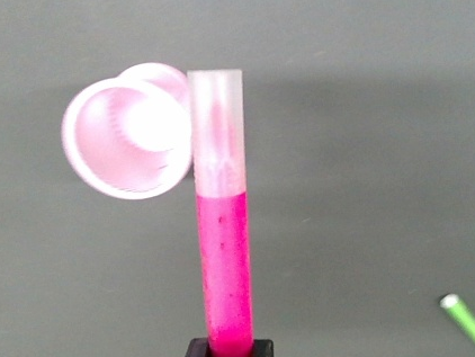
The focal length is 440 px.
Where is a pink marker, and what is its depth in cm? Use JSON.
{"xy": [215, 90], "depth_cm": 12.4}
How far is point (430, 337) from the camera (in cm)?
53.6
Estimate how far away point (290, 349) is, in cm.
54.1
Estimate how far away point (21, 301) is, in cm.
49.7
